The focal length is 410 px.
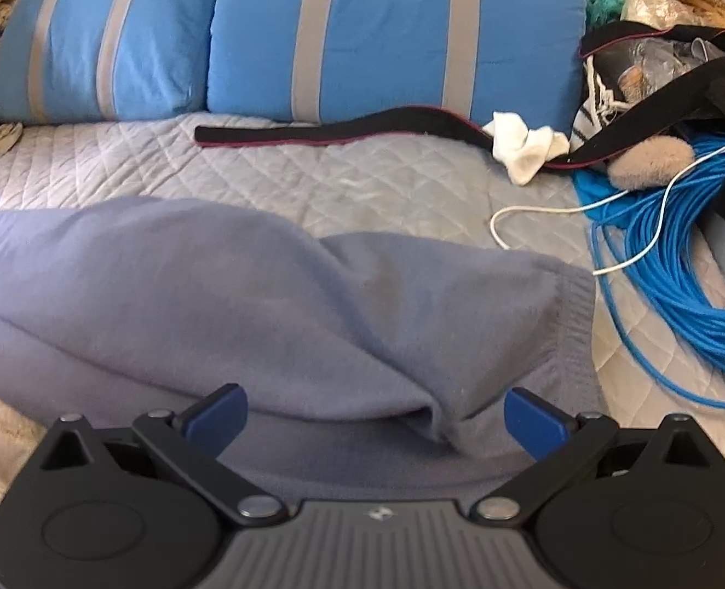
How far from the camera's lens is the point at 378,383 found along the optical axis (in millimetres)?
211

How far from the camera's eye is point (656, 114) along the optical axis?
38.2 centimetres

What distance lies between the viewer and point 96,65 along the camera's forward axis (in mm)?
539

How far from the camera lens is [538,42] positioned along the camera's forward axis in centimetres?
46.1

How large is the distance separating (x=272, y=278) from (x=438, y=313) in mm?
109

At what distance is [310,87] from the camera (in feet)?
1.79

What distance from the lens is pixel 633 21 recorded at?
1.268ft

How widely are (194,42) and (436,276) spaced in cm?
60.8

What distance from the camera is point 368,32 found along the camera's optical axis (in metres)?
0.49

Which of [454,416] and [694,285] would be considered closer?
[454,416]

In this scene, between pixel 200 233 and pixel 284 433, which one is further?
pixel 200 233

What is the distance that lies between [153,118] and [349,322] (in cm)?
60.0

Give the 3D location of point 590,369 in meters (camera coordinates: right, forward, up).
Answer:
(0.141, 0.222, -0.047)

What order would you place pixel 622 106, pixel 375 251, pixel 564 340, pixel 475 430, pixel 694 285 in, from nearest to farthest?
pixel 475 430, pixel 564 340, pixel 375 251, pixel 694 285, pixel 622 106

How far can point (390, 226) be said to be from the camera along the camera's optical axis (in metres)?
0.38

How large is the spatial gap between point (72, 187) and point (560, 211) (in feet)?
2.00

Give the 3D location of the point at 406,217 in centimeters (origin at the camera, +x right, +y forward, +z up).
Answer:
(4.3, 39.2, 7.5)

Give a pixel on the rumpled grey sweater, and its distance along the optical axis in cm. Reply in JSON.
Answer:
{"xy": [249, 304], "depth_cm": 24.9}
